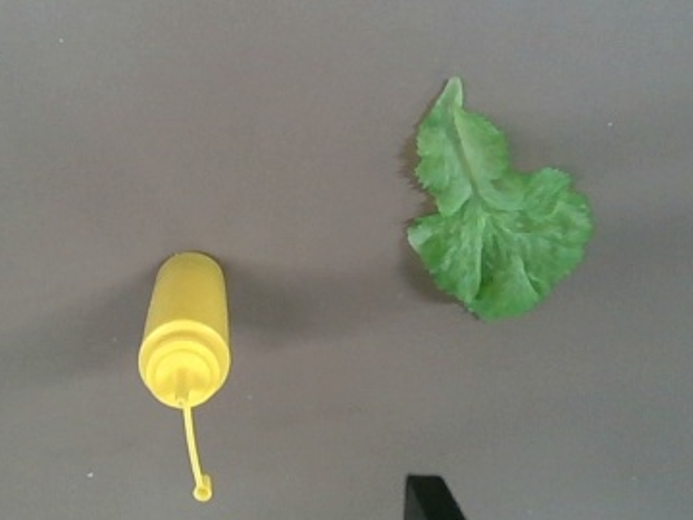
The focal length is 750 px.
If I poke the lettuce leaf on its left side, will it slide toward the centre of the photo?
Answer:
no
For someone looking through this camera's viewfinder, is the lettuce leaf on their right or left?
Answer:
right
